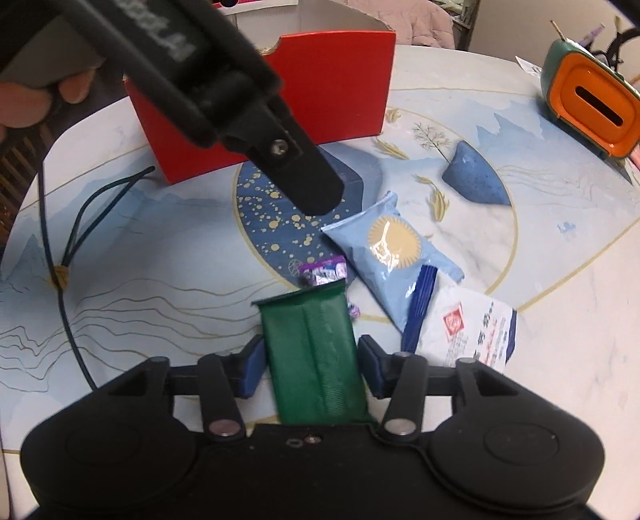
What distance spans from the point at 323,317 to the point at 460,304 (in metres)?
0.084

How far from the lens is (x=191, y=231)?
20.9 cm

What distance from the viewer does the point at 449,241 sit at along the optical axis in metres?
0.204

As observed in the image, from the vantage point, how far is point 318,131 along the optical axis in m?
0.240

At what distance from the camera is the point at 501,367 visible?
0.472ft

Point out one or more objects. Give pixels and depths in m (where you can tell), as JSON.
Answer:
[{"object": "white packet", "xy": [472, 331], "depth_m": 0.153}, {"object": "purple candy", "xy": [323, 271], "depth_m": 0.177}, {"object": "light blue sun packet", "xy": [396, 256], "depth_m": 0.179}, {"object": "green packet", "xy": [316, 352], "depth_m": 0.133}, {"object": "dark cord", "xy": [80, 224]}, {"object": "green-orange container", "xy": [591, 107]}]

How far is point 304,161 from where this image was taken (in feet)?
0.297

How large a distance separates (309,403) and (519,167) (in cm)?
31.0

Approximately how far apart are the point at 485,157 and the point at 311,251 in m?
0.215

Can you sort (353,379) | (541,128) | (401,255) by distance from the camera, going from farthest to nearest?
1. (541,128)
2. (401,255)
3. (353,379)

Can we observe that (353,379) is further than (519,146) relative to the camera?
No

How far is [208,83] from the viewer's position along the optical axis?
5.2 centimetres

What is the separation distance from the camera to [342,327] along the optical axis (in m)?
0.137

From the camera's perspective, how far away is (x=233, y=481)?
41 millimetres

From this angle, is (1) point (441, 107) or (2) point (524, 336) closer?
(2) point (524, 336)

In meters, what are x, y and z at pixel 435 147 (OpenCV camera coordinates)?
(0.119, -0.123, 0.257)

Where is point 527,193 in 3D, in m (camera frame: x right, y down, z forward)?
(0.212, -0.079, 0.232)

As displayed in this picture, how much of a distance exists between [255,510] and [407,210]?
216 mm
